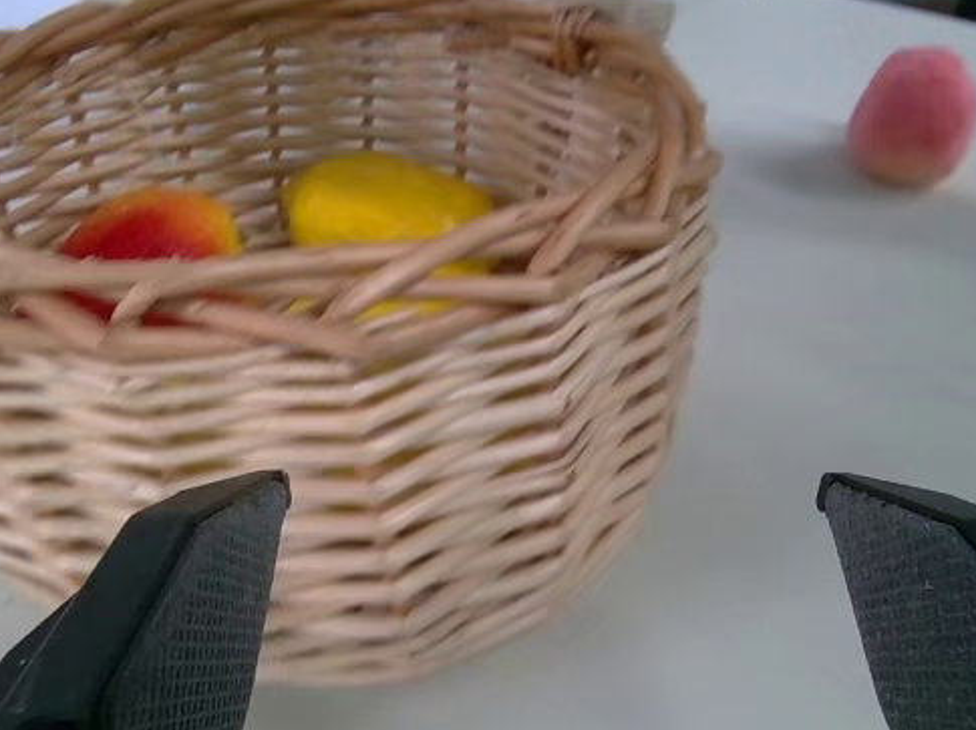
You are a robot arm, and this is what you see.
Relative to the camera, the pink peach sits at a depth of 0.376 meters.
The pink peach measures 0.058 meters across.
